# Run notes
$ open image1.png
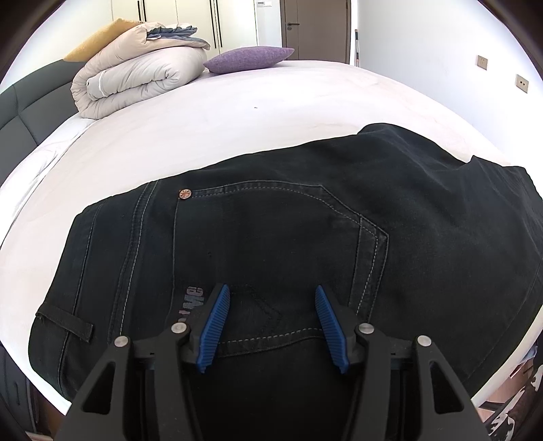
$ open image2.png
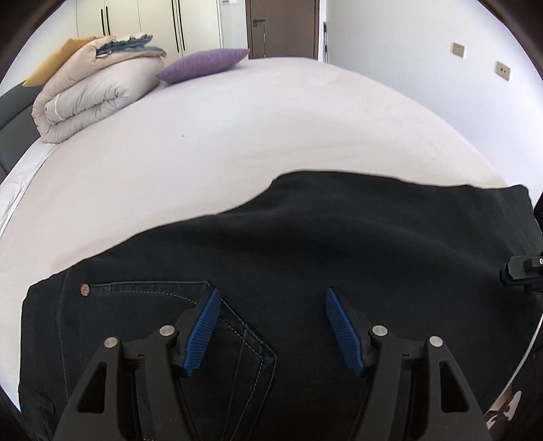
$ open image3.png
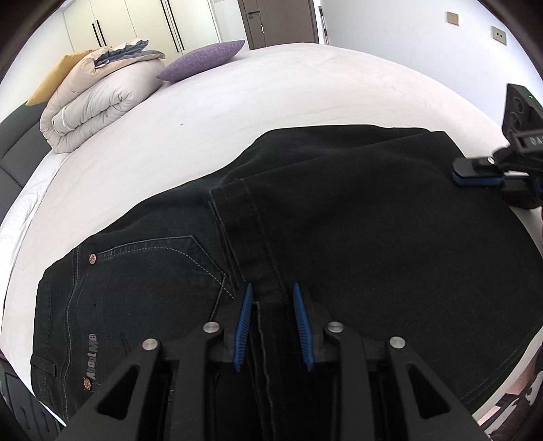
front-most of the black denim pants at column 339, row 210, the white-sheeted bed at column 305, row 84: the black denim pants
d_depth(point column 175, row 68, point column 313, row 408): 54.5cm
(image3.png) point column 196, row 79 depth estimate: 56.4cm
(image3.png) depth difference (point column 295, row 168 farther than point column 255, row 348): 5.3cm
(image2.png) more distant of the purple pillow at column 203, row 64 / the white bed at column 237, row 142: the purple pillow
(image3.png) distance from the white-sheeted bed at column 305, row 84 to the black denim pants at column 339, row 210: 27.9cm
